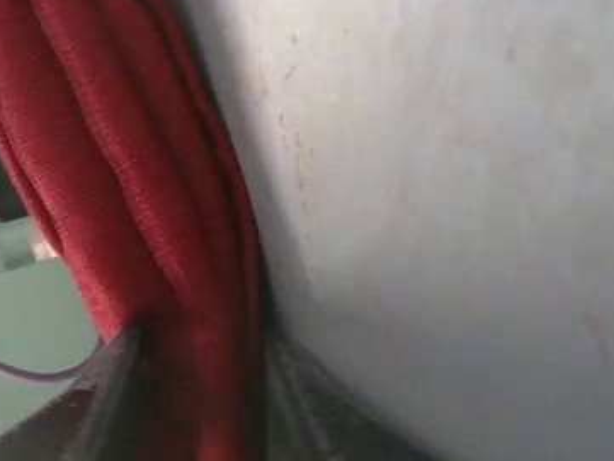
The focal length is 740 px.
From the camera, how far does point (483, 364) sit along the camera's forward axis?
2.95 inches

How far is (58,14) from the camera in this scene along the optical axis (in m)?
0.12

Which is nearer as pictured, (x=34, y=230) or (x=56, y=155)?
(x=56, y=155)

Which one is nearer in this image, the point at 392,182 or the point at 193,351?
the point at 392,182

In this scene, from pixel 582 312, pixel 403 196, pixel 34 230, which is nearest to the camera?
pixel 582 312

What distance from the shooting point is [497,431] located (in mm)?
76

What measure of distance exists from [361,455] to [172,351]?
0.06 m

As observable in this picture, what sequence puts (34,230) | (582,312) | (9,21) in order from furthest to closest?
(34,230) > (9,21) > (582,312)

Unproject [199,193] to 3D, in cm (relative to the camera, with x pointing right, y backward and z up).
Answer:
(-2.0, -13.2, 0.7)

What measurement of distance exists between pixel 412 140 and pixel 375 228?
0.056 ft

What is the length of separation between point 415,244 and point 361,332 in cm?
2.6

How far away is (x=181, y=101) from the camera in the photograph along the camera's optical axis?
13.2cm

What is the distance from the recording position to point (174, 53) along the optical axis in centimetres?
13.6

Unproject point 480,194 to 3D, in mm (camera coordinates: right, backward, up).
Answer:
(15, -67, 3)

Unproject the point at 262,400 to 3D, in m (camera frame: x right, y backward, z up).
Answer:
(-0.008, -0.133, -0.031)

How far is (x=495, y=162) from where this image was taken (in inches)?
2.49

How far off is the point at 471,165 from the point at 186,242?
72 millimetres

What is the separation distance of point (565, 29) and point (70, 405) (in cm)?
7.7

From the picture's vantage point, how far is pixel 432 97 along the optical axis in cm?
7.0

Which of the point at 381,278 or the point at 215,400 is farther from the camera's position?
the point at 215,400

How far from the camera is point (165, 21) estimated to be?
13.6 cm

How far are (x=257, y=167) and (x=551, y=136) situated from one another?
0.08 meters

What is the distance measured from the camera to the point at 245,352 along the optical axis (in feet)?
0.43
